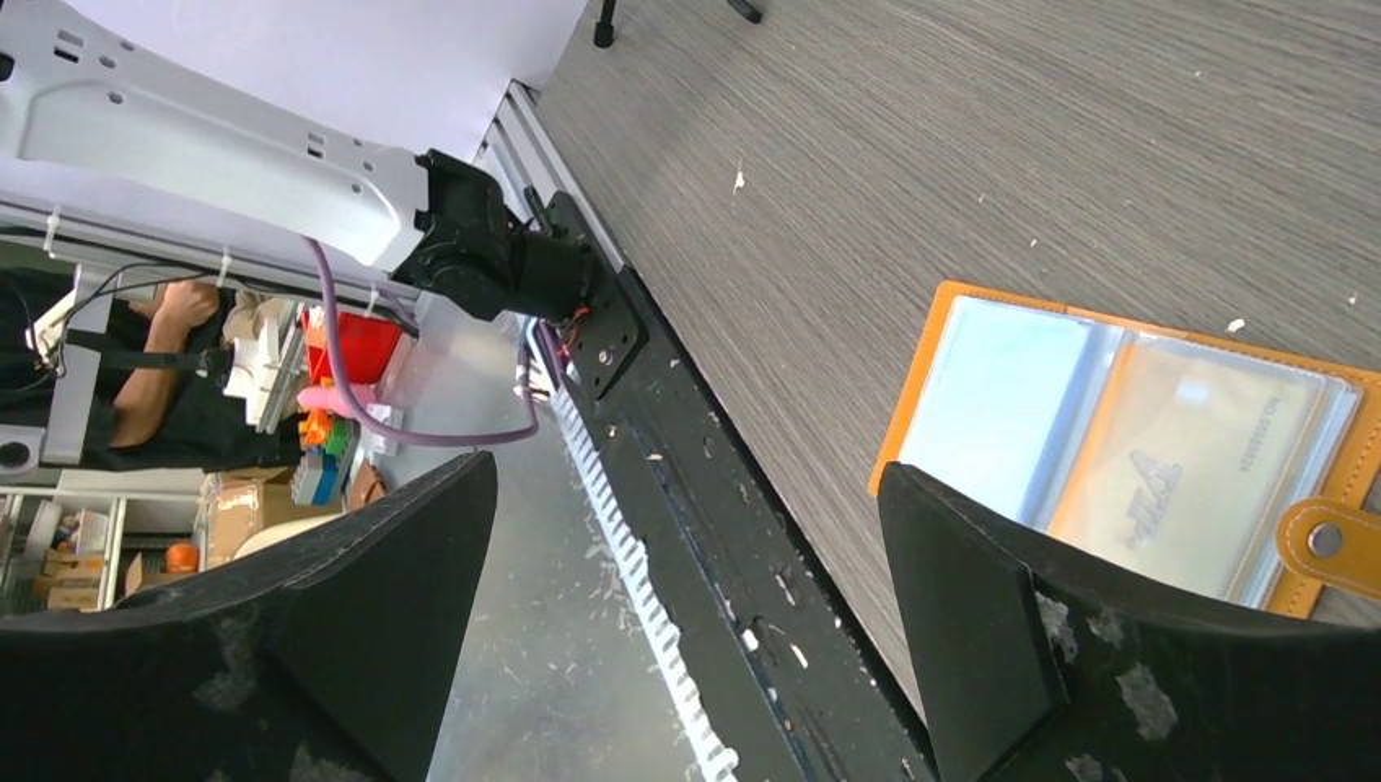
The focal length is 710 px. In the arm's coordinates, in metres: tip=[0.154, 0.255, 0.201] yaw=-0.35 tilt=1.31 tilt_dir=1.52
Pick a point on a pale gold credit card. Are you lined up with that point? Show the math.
Pale gold credit card: pixel (1179, 473)
Going straight down, the gripper lands at: (1051, 533)
Offset right in the image: about 0.049 m
Offset up in the image: about 0.016 m
Image right, in the arm's axes = (cos(yaw), sin(yaw)) = (cos(-0.35), sin(-0.35)) = (0.939, -0.343)
Image up, in the arm's axes = (-sin(yaw), cos(yaw)) = (0.343, 0.939)
Move = offset right * image right + offset up * image up = 0.049 * (0.939, -0.343) + 0.016 * (0.343, 0.939) = (0.051, -0.002) m
Target = tip + move = (0.154, 0.255) + (0.051, -0.002) = (0.205, 0.253) m
Distance to move = sqrt(0.051^2 + (-0.002)^2) = 0.051 m
Lined up (within 0.02 m)? 0.051 >= 0.02, so no
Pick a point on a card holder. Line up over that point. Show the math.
Card holder: pixel (995, 393)
Going straight down, the gripper lands at: (1051, 533)
Offset right in the image: about -0.010 m
Offset up in the image: about 0.056 m
Image right, in the arm's axes = (cos(yaw), sin(yaw)) = (cos(-0.35), sin(-0.35)) = (0.939, -0.343)
Image up, in the arm's axes = (-sin(yaw), cos(yaw)) = (0.343, 0.939)
Move = offset right * image right + offset up * image up = -0.010 * (0.939, -0.343) + 0.056 * (0.343, 0.939) = (0.010, 0.056) m
Target = tip + move = (0.154, 0.255) + (0.010, 0.056) = (0.164, 0.311) m
Distance to move = sqrt(0.010^2 + 0.056^2) = 0.057 m
Lined up already (within 0.02 m)? 0.057 >= 0.02, so no
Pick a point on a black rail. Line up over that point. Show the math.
Black rail: pixel (718, 473)
Going straight down, the gripper lands at: (1051, 533)
Offset right in the image: about -0.184 m
Offset up in the image: about 0.049 m
Image right, in the arm's axes = (cos(yaw), sin(yaw)) = (cos(-0.35), sin(-0.35)) = (0.939, -0.343)
Image up, in the arm's axes = (-sin(yaw), cos(yaw)) = (0.343, 0.939)
Move = offset right * image right + offset up * image up = -0.184 * (0.939, -0.343) + 0.049 * (0.343, 0.939) = (-0.156, 0.109) m
Target = tip + move = (0.154, 0.255) + (-0.156, 0.109) = (-0.002, 0.364) m
Distance to move = sqrt((-0.156)^2 + 0.109^2) = 0.190 m
Lined up already (within 0.02 m)? 0.190 >= 0.02, so no
